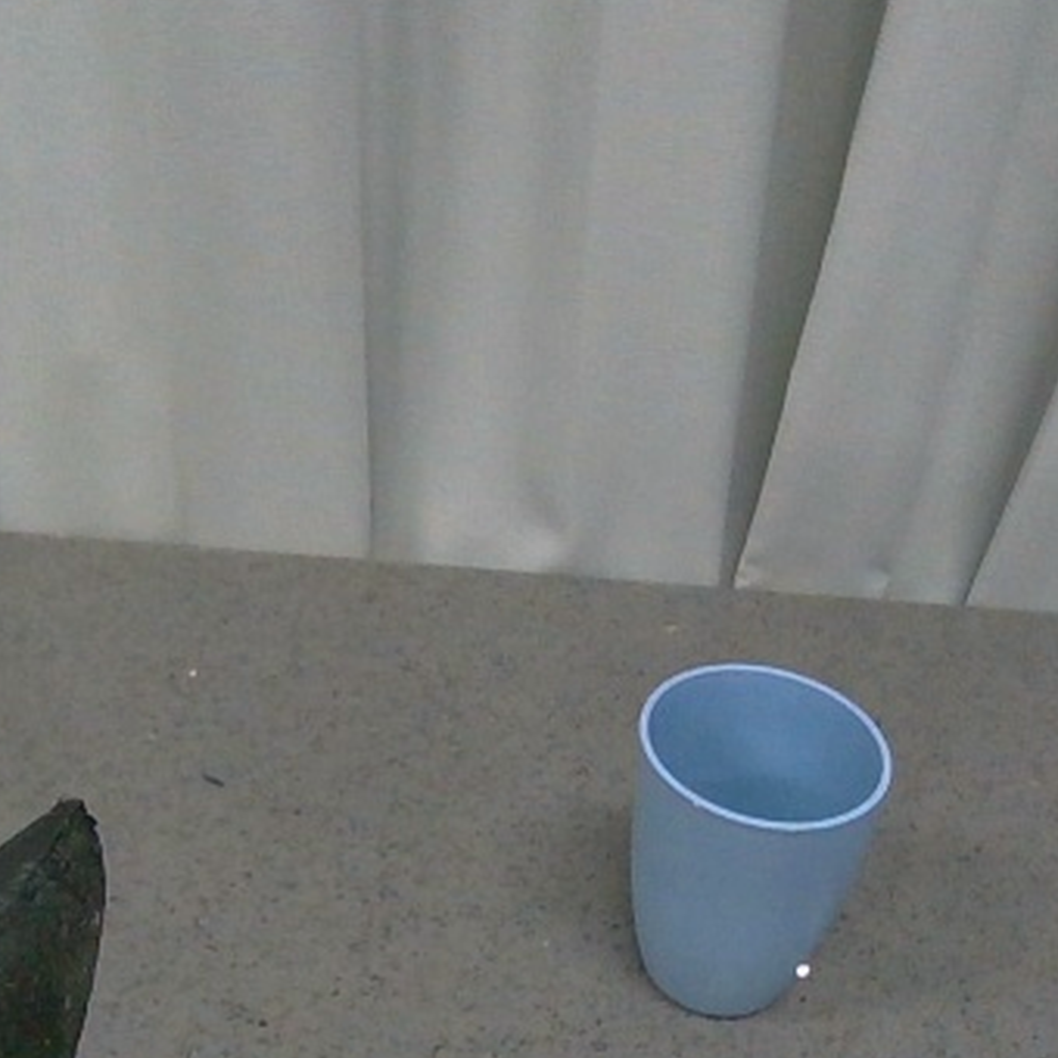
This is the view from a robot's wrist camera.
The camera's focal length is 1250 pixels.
1. Quick check: width of the blue cup?
(A) 9 inches (B) 3 inches (C) 5 inches
(B)
2. The blue cup, length end to end?
(A) 5 inches (B) 8 inches
(A)
